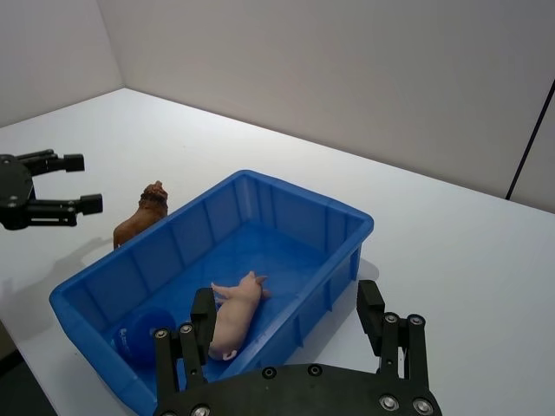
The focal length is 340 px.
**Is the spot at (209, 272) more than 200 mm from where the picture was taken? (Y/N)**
Y

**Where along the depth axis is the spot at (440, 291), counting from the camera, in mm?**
approx. 338 mm

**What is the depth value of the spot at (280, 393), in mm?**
approx. 104 mm

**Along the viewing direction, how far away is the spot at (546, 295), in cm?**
approx. 32.4 cm

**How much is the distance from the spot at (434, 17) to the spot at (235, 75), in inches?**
approx. 14.5 in

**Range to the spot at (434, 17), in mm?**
approx. 399 mm

